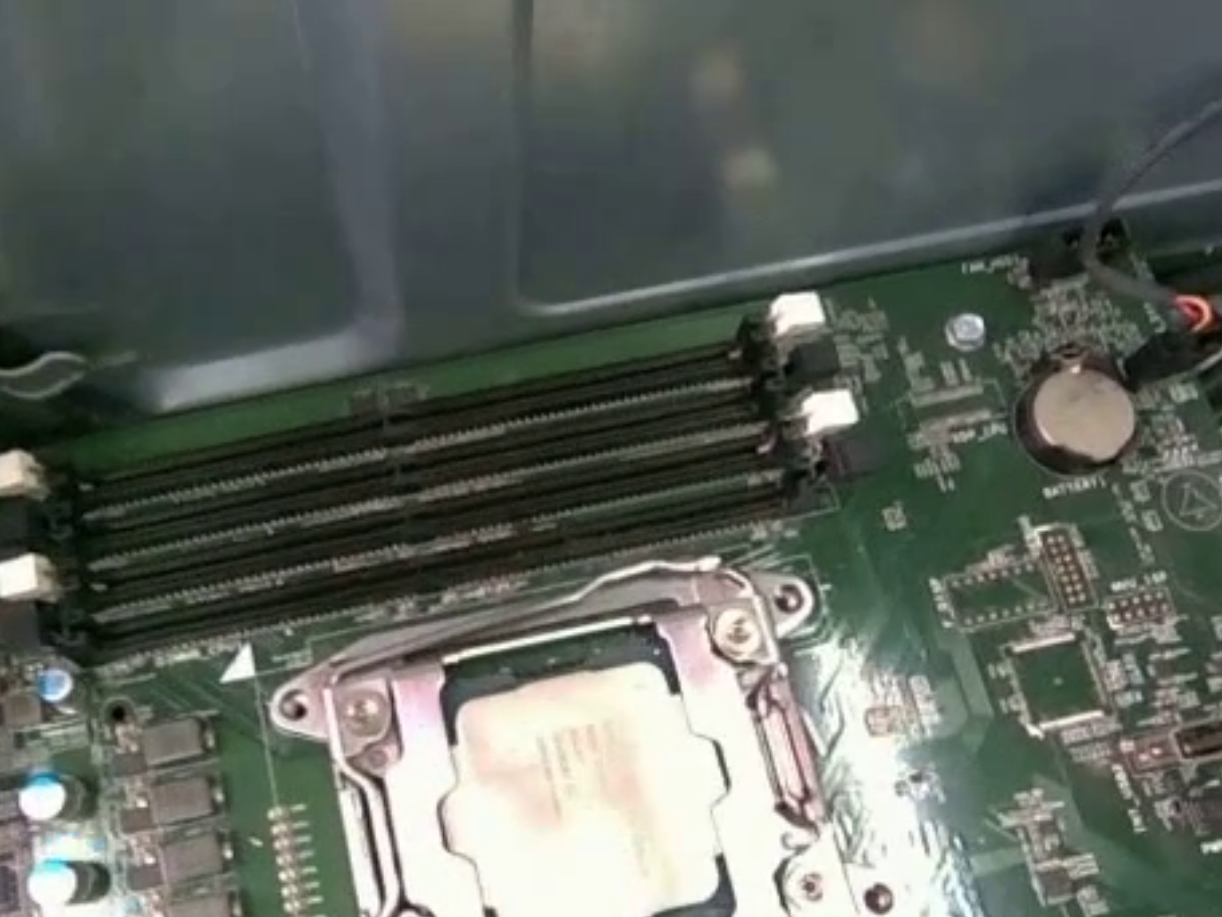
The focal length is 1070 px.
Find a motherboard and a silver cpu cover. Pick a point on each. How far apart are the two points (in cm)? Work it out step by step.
Motherboard: pixel (826, 668), depth ≈ 19.8 cm
Silver cpu cover: pixel (612, 797), depth ≈ 18.4 cm
Offset across the image ≈ 4.7 cm
Depth offset = 19.8 - 18.4 = 1.4 cm
Distance = sqrt(offset across the image^2 + depth offset^2) = sqrt(4.7^2 + 1.4^2) = 4.9 cm
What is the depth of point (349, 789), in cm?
18.8
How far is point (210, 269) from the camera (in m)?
0.175
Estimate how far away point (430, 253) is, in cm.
18.2
